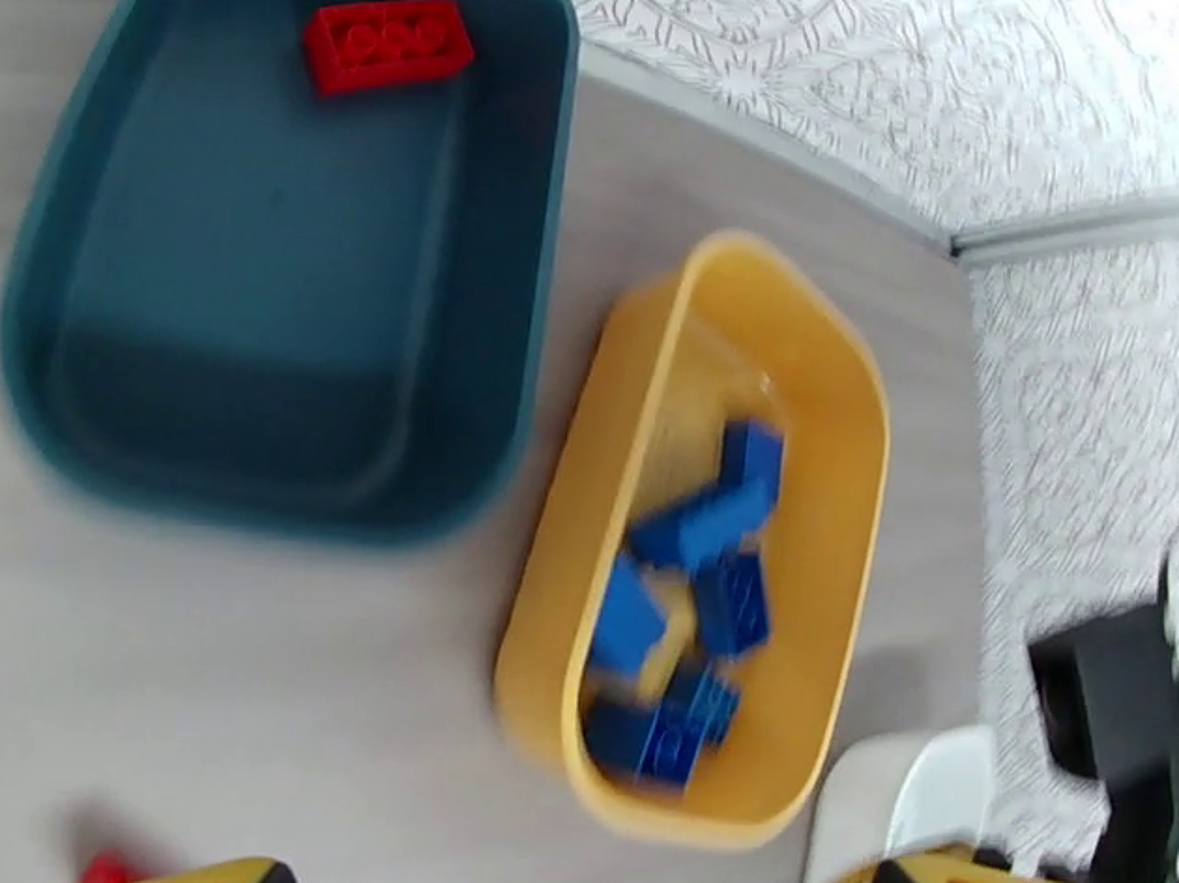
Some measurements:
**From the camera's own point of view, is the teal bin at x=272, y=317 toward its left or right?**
left

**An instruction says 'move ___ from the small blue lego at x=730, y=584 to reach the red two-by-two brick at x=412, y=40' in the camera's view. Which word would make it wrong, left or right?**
right

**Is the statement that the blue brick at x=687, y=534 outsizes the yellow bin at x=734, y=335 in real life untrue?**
yes

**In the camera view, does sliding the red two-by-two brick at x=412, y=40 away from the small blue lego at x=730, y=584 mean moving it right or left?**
left

